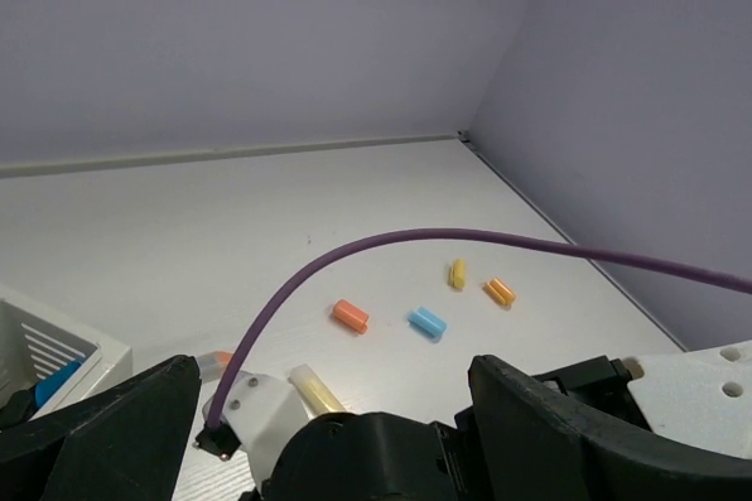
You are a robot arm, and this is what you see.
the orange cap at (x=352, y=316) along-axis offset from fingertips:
0.267 m
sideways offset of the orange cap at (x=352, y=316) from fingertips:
right by 0.008 m
